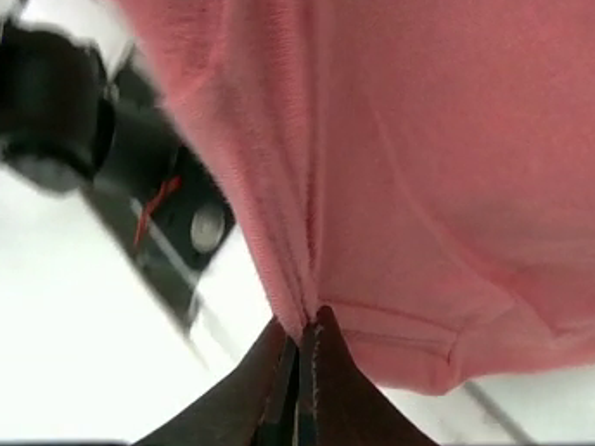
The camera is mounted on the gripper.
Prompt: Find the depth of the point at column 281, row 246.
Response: 0.127 m.

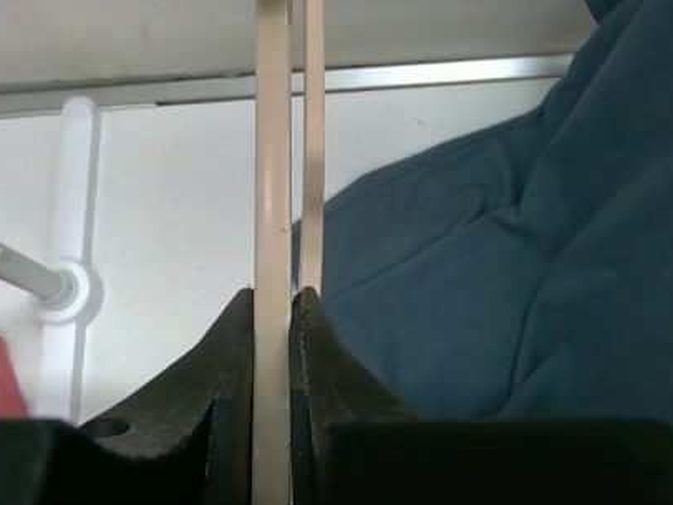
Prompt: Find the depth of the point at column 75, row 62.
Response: 0.620 m.

